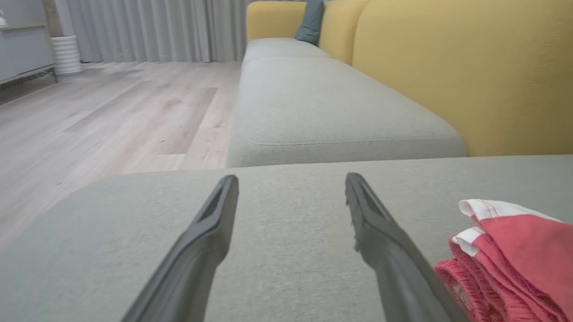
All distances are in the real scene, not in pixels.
line length the point at <403, 11> to the point at <311, 47>:
108.5 cm.
the point at <285, 311> range from camera:
20.6 cm.
the point at <311, 47> z-depth:
200.3 cm.
distance camera to the point at <160, 299>:
5.6 cm.
the point at <169, 95> distance from lens:
209.2 cm.
